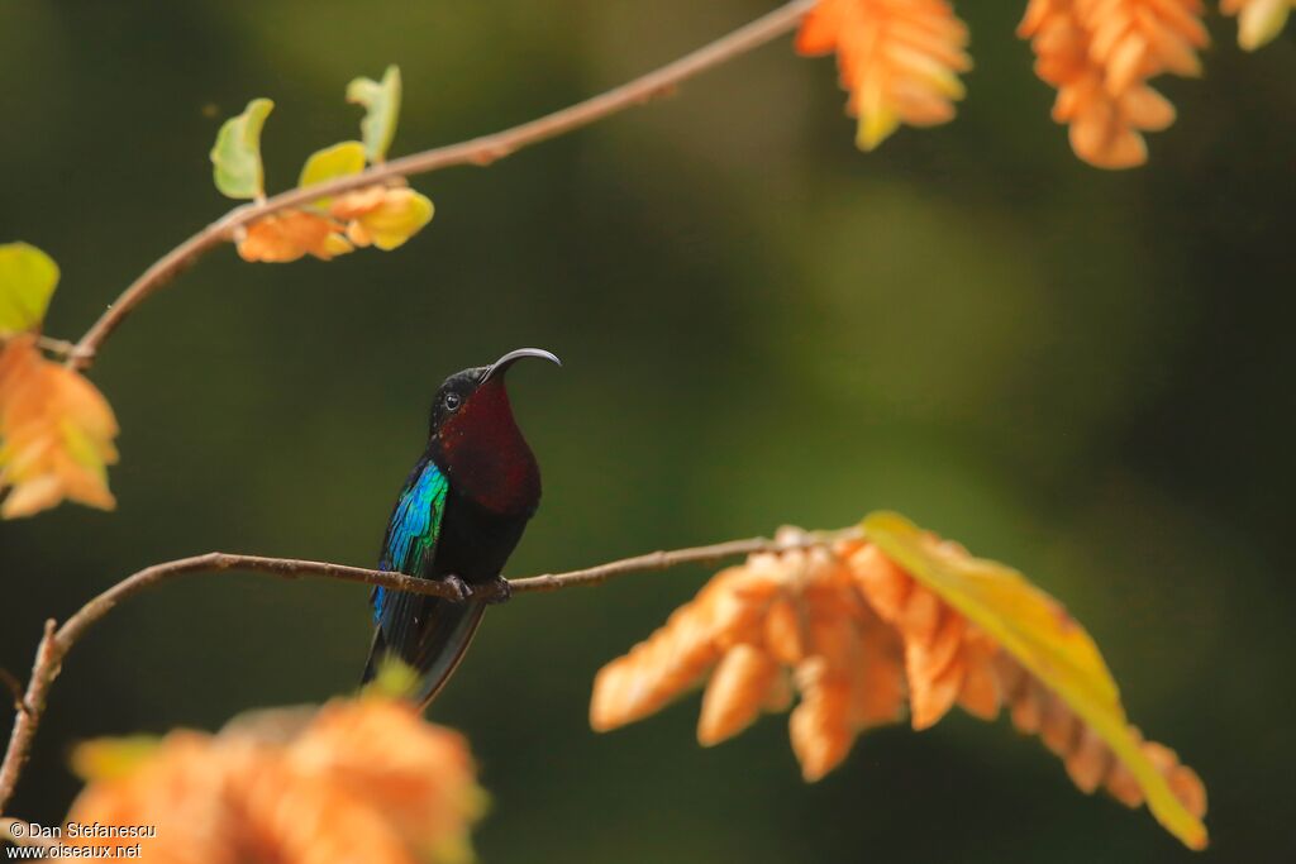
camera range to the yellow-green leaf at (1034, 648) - 26.3 in.
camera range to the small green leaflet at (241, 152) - 27.5 in.
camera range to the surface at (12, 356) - 24.1 in.
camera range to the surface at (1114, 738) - 25.6 in.
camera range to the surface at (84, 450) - 23.7 in.
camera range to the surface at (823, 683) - 27.4 in.
